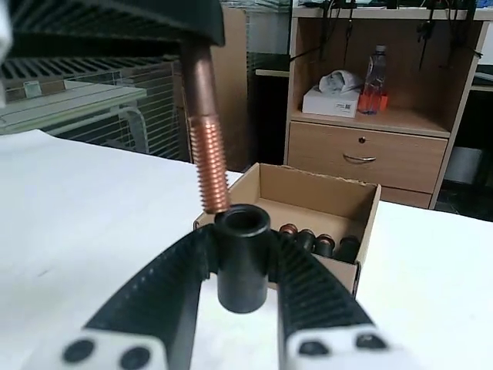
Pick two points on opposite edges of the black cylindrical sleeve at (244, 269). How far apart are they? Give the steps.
True size ~ 4.5 cm
Edge pixels: (242, 204), (247, 313)
Size in the image = sqrt((247 - 242)**2 + (313 - 204)**2) = 109 px
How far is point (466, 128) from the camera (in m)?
1.713
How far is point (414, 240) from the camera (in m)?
0.390
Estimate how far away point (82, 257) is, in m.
0.353
